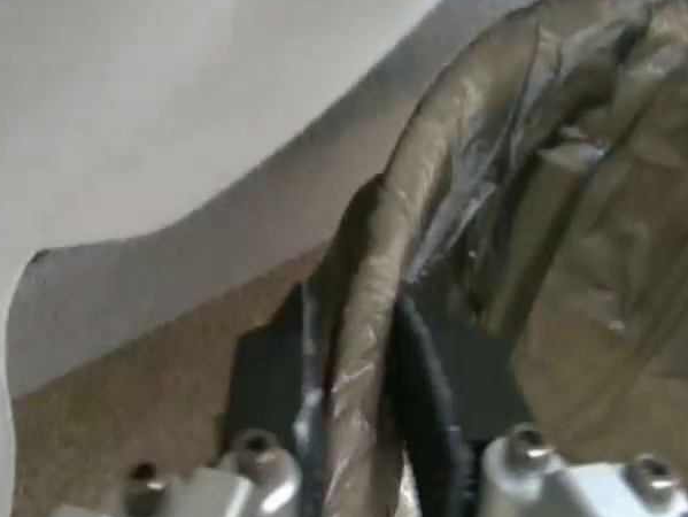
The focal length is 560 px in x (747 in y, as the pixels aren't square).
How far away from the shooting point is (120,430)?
0.288 metres

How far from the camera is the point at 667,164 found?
20.8 cm

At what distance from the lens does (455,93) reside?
0.163 meters

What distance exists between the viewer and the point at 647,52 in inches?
7.46

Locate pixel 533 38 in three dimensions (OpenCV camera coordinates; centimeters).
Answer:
(5.5, -4.8, 17.4)

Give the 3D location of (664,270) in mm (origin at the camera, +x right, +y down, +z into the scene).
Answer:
(118, 4, 220)

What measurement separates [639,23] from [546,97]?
32 mm

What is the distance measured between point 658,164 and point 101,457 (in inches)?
10.56

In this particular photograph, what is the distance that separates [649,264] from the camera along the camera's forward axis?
22.1 cm

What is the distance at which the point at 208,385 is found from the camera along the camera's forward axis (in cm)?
32.9

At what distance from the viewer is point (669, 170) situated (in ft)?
0.683

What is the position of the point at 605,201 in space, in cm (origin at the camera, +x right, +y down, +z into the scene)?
(9.3, -1.5, 21.4)

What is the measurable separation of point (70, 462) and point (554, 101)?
0.833 ft

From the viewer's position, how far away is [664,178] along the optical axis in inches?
8.25

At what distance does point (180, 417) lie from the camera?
30.1cm

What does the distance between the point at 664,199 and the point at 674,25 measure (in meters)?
0.047
